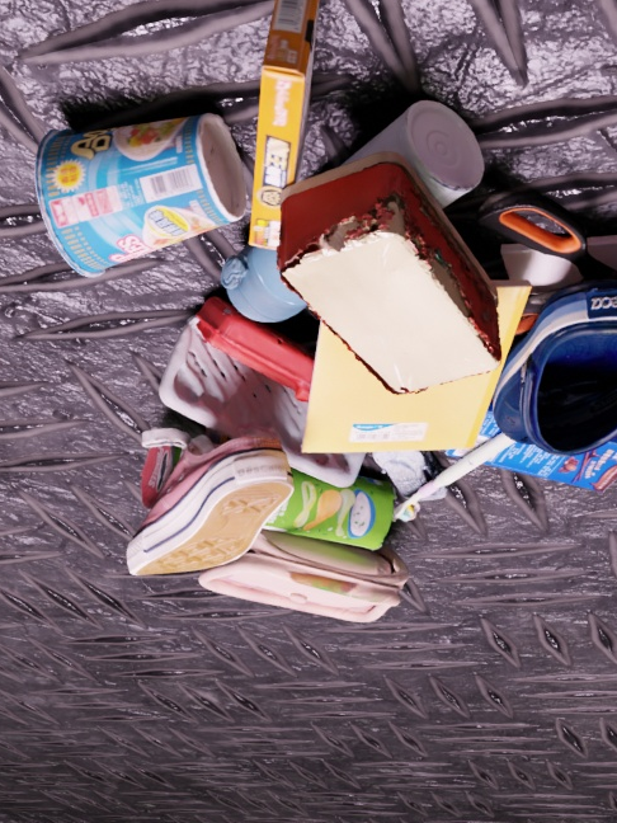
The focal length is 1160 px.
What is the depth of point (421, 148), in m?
0.751
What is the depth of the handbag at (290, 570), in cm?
113.9
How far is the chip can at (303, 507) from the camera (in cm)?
108.7
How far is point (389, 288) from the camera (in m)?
0.683
